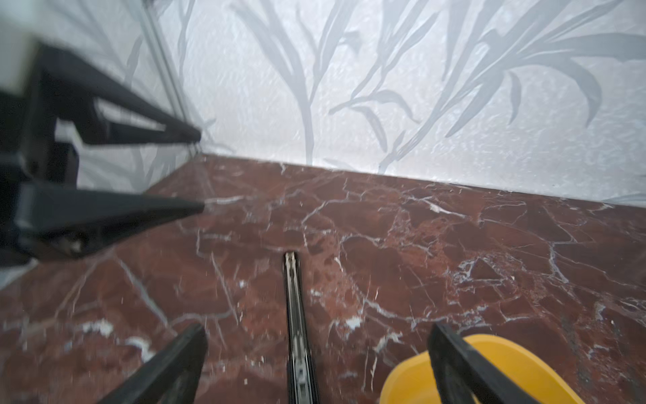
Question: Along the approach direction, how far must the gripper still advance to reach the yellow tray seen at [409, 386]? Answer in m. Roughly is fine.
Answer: 0.06

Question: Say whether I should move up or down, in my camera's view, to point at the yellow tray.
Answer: down

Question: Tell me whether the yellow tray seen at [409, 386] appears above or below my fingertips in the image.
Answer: below

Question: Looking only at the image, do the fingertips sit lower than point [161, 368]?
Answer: no

